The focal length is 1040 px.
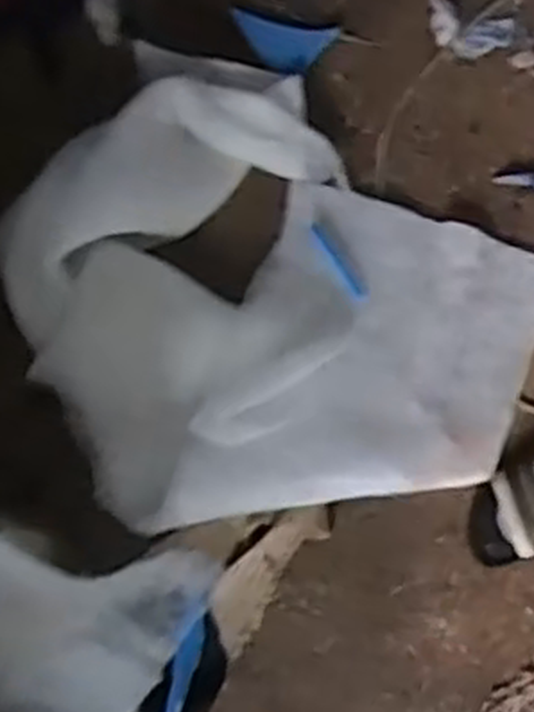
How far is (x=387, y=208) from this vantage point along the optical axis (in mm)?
1279

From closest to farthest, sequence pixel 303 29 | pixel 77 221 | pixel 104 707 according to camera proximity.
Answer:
pixel 104 707, pixel 77 221, pixel 303 29

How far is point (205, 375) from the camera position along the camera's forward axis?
4.006ft

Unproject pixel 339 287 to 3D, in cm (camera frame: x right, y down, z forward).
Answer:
(8.8, -8.1, 124.0)

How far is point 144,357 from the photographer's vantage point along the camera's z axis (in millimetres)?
1214

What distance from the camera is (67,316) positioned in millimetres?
1209

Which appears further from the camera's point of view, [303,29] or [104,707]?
[303,29]

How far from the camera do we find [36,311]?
1224 millimetres

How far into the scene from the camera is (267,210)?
1286 mm

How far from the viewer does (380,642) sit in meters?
1.150

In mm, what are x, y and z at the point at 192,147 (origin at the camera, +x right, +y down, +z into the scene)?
(-85, -246, 1271)

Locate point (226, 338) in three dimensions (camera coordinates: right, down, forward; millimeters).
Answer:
(-45, -20, 1234)

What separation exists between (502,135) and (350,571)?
574mm

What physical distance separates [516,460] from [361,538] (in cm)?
20.5

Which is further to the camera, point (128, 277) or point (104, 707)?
point (128, 277)

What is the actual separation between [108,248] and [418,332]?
37.3cm

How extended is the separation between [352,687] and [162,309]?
1.592 ft

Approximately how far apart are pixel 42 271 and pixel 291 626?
491mm

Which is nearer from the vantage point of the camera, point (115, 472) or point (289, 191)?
point (115, 472)

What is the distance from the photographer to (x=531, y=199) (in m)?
1.269

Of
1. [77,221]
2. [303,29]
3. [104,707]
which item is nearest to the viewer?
[104,707]

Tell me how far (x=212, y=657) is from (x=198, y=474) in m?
0.207

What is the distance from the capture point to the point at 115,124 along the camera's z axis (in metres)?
1.255
